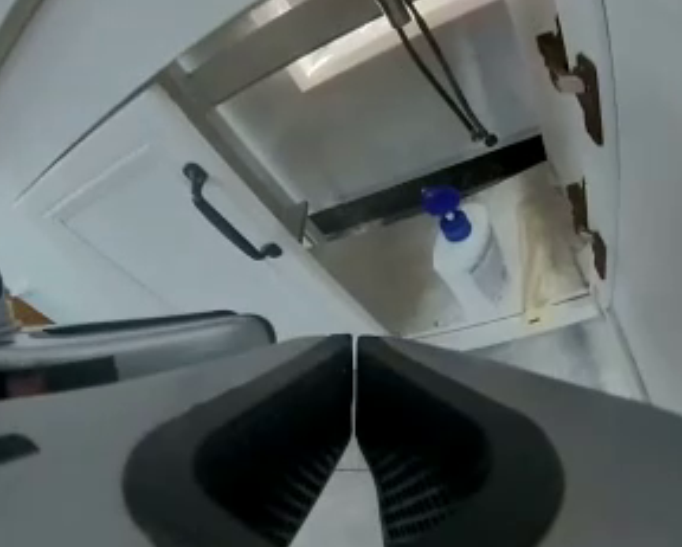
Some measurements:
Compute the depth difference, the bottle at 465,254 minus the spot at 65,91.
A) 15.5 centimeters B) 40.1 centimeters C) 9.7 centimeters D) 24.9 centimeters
A
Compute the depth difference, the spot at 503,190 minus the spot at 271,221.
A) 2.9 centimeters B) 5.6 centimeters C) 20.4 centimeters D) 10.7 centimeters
C
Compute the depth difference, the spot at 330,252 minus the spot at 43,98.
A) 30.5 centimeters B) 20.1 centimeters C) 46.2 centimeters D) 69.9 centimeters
C
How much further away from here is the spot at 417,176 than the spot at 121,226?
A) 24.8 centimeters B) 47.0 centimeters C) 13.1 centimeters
B
